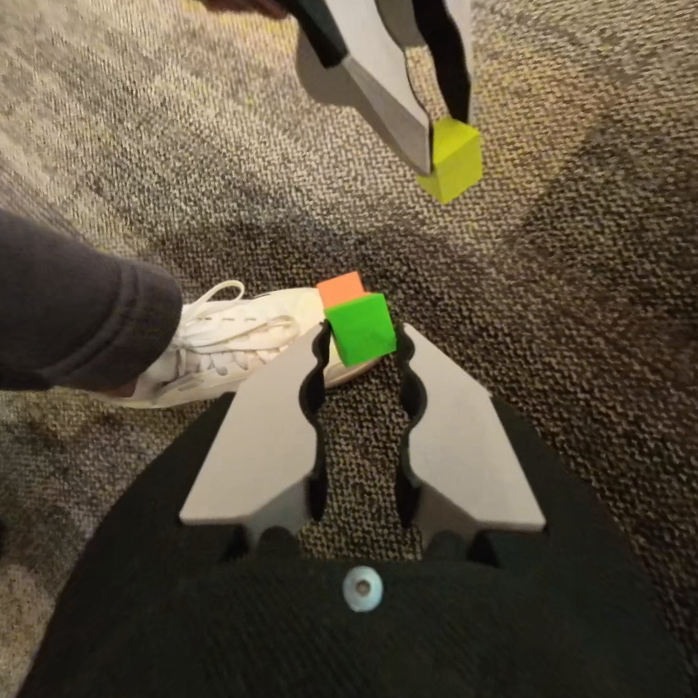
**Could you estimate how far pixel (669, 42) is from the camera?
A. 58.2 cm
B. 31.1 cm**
B

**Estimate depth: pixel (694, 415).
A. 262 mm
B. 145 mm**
A

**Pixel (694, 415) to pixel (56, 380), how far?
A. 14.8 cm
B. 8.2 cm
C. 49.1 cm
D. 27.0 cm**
C

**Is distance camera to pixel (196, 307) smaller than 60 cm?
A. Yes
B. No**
A

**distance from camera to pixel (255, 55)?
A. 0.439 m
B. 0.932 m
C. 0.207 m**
A

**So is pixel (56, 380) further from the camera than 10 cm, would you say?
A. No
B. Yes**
B

